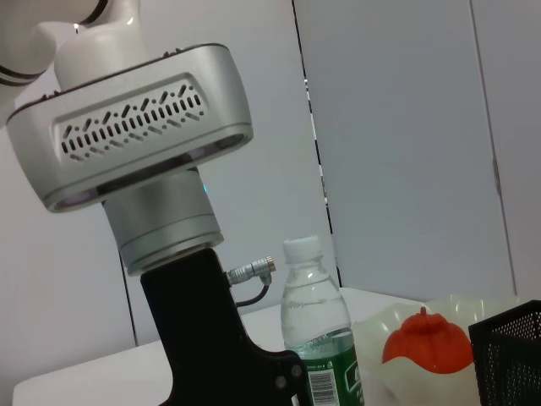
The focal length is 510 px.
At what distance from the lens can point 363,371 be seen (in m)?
0.503

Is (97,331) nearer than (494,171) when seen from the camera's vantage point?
No

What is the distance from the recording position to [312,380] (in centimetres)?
37.0

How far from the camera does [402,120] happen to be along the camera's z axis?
0.788m

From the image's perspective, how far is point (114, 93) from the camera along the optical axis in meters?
0.254

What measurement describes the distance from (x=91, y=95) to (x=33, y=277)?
25.49 inches

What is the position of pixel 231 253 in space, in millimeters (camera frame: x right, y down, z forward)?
(-83, 91, 945)

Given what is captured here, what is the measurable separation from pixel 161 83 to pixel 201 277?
0.115 meters

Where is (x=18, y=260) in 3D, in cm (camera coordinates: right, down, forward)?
(-40.2, 8.7, 80.5)

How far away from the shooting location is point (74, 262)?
84.4 cm

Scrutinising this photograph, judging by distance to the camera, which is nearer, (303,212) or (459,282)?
(459,282)

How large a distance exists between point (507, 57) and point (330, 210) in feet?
1.546

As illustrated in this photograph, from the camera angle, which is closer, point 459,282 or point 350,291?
point 459,282

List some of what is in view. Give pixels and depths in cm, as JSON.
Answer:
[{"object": "fruit plate", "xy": [376, 334], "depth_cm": 57.3}]

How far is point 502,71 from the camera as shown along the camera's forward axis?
622 mm

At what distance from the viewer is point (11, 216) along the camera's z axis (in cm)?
80.0

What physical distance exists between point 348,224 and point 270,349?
1.088 ft

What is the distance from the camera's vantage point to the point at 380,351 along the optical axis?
1.814 ft
